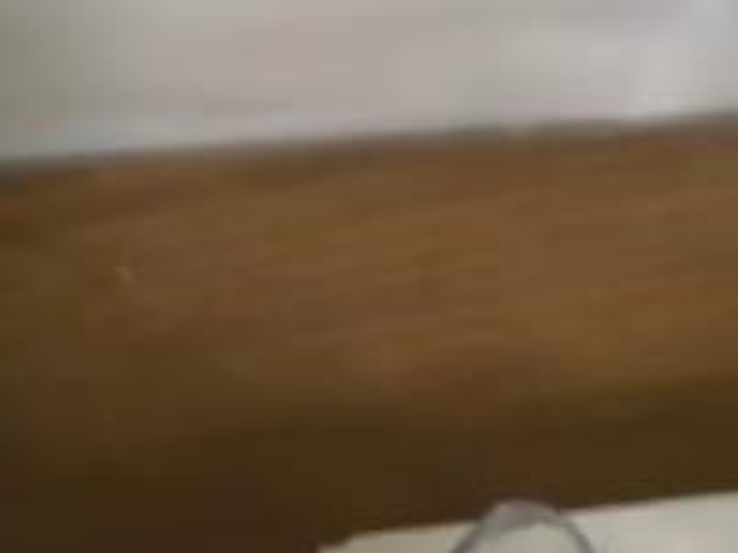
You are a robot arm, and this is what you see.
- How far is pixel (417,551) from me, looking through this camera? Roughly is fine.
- Estimated at 0.19 meters.
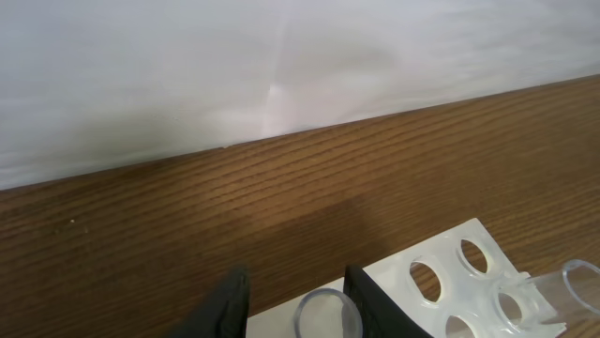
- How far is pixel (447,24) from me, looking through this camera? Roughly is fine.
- Estimated at 0.25 meters.
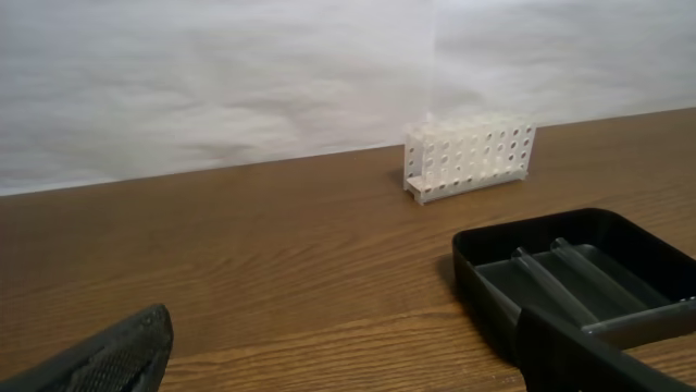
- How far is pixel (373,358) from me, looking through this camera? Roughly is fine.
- Estimated at 0.28 meters.
